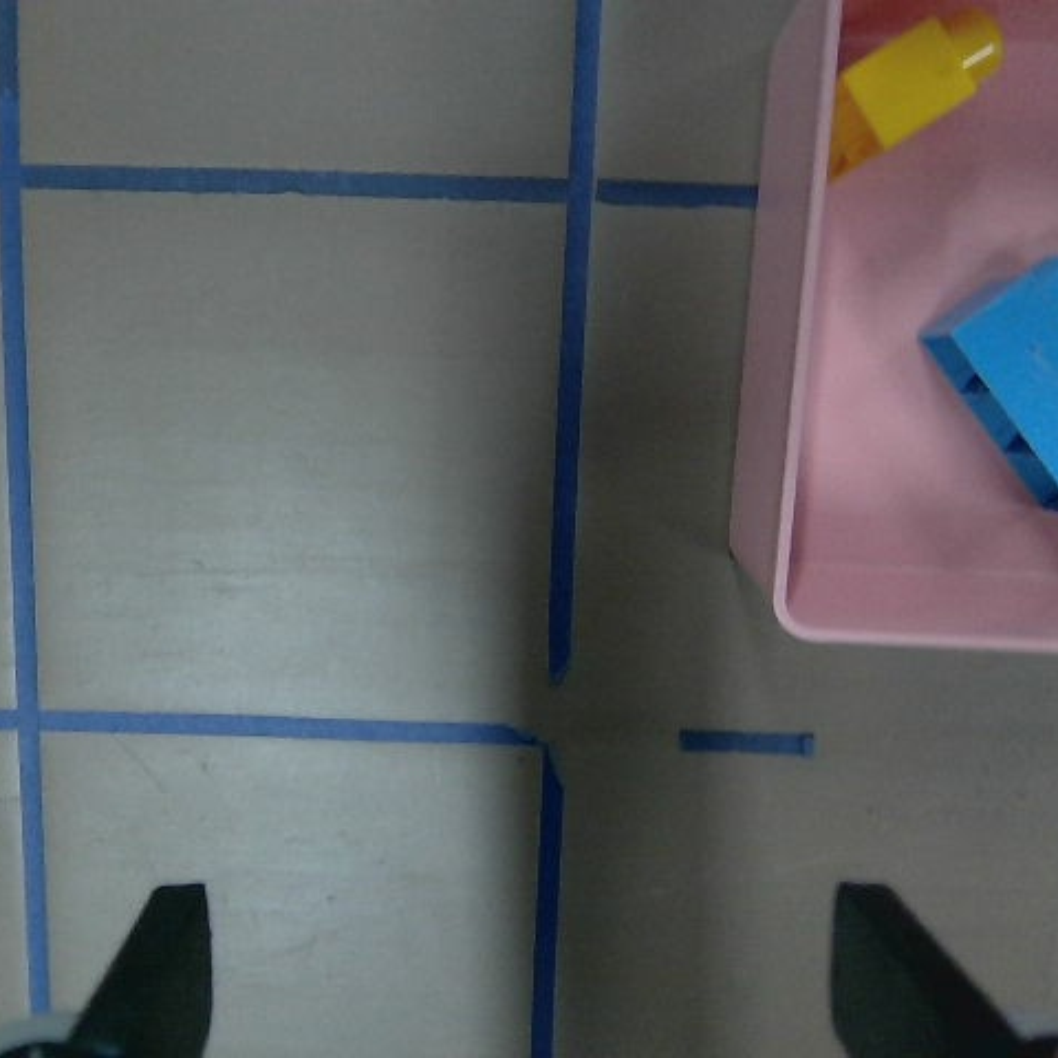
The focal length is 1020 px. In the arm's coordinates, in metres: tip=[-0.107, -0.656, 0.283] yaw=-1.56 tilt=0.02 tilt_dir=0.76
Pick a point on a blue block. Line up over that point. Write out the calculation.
Blue block: pixel (1039, 375)
Spot straight below the gripper: (491, 597)
Gap right in the picture ≈ 0.213 m
Gap up in the picture ≈ 0.090 m
Picture right, in the arm's axes = (cos(yaw), sin(yaw)) = (cos(-1.56), sin(-1.56)) = (0.011, -1.000)
Picture up, in the arm's axes = (-sin(yaw), cos(yaw)) = (1.000, 0.011)
Move = gap right × picture right + gap up × picture up = 0.213 × (0.011, -1.000) + 0.090 × (1.000, 0.011) = (0.092, -0.212) m
New position = tip + move = (-0.107, -0.656) + (0.092, -0.212) = (-0.015, -0.868) m
Distance to move = √(0.092² + (-0.212)²) = 0.231 m
Already lined up (within 0.02 m)? 0.231 ≥ 0.02, so no
